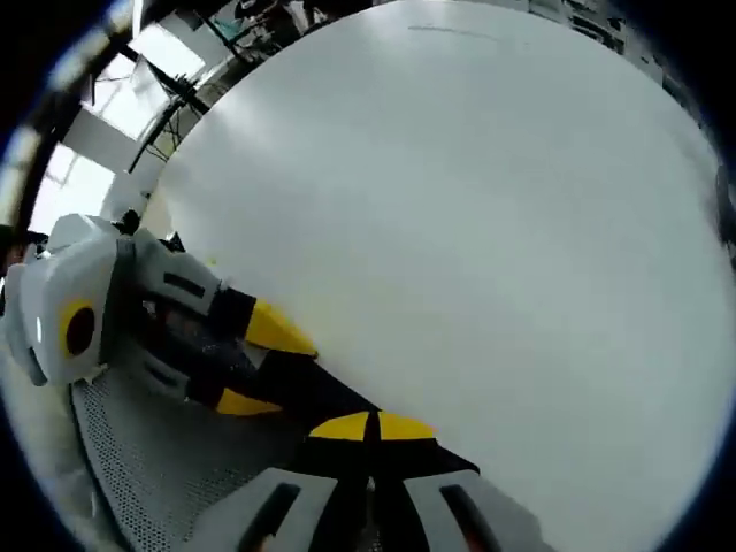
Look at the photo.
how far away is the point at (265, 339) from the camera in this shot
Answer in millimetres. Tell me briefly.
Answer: The point at (265, 339) lies at roughly 104 mm from the camera.
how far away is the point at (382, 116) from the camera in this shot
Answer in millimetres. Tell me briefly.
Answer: The point at (382, 116) lies at roughly 185 mm from the camera.
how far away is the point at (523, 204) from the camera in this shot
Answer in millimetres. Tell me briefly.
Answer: The point at (523, 204) lies at roughly 131 mm from the camera.
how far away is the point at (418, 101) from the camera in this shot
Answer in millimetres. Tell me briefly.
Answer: The point at (418, 101) lies at roughly 178 mm from the camera.
